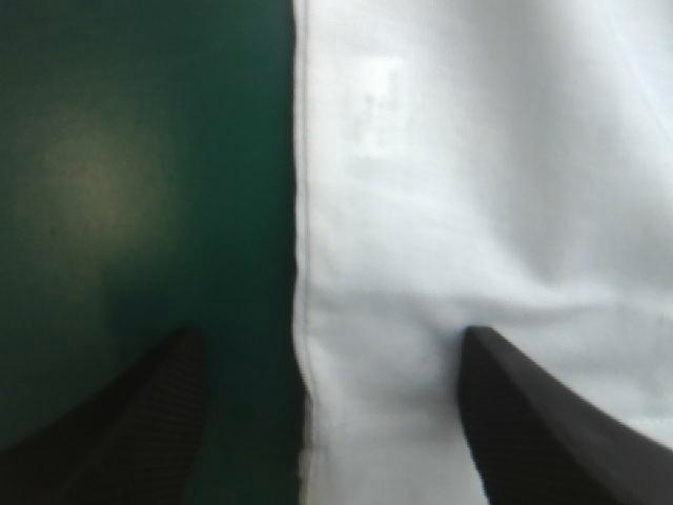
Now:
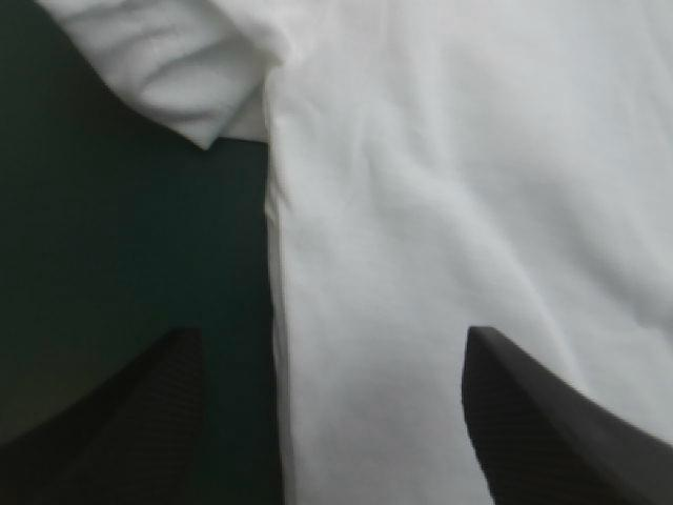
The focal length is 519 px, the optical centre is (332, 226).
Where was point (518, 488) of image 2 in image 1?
on the gripper
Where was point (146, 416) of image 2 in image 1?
on the gripper
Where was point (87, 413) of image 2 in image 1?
on the gripper
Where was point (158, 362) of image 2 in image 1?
on the gripper
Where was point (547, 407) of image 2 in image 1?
on the gripper
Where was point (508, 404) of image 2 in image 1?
on the gripper
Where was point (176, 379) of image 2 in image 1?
on the gripper
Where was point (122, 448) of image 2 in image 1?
on the gripper
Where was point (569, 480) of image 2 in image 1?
on the gripper
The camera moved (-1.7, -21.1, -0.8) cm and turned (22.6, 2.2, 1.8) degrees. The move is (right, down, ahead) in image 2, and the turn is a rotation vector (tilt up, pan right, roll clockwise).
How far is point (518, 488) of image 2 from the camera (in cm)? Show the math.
In image 1: it moves with the camera, so can't triangulate
Estimated depth ≈ 9.1 cm
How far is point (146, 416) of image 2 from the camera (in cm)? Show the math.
In image 1: it moves with the camera, so can't triangulate
Estimated depth ≈ 8.8 cm
